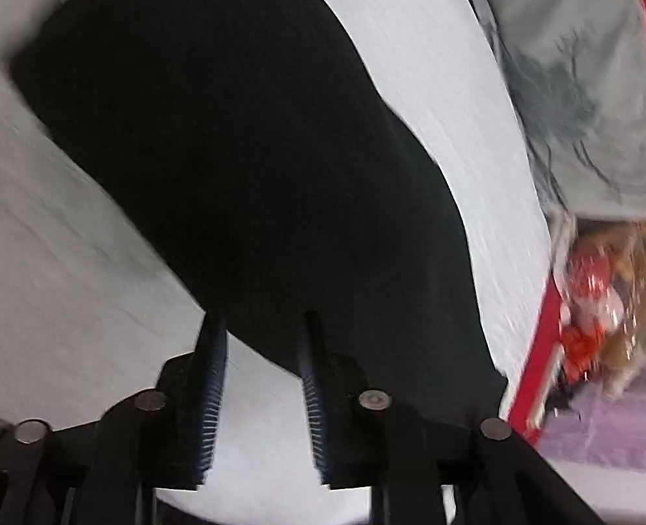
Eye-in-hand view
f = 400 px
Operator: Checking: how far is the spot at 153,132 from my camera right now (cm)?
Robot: The camera is 12.5 cm from the spot at 153,132.
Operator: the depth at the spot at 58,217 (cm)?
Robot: Roughly 11.0 cm.
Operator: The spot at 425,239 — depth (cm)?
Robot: I'd say 24.7 cm.
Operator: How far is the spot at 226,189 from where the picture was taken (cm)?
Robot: Looks like 15.0 cm.
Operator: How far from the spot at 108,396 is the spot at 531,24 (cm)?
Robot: About 54.6 cm.
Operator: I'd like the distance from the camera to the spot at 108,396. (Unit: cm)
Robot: 13.6 cm.
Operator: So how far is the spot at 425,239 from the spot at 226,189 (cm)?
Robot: 14.1 cm or so.
